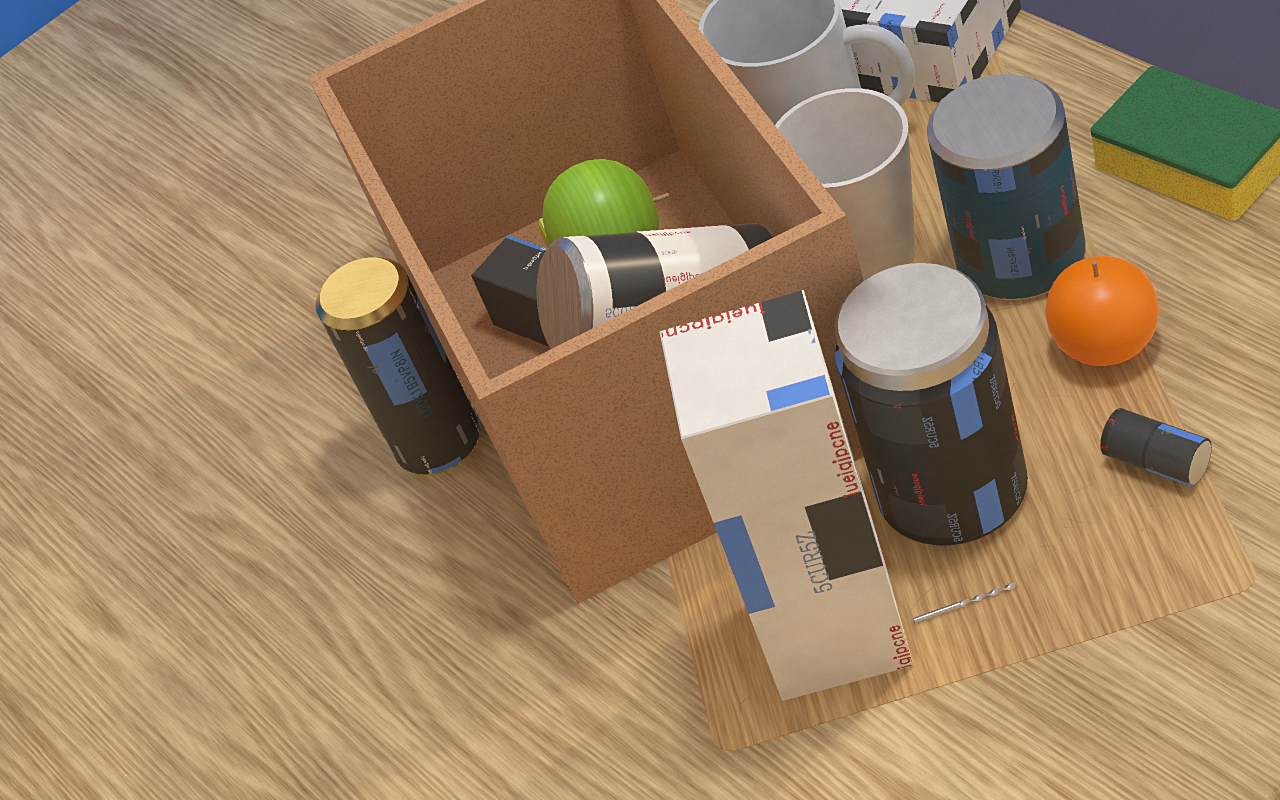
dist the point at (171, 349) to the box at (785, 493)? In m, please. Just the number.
0.6
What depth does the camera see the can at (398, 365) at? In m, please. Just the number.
1.2
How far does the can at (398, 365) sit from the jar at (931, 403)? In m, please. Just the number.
0.3
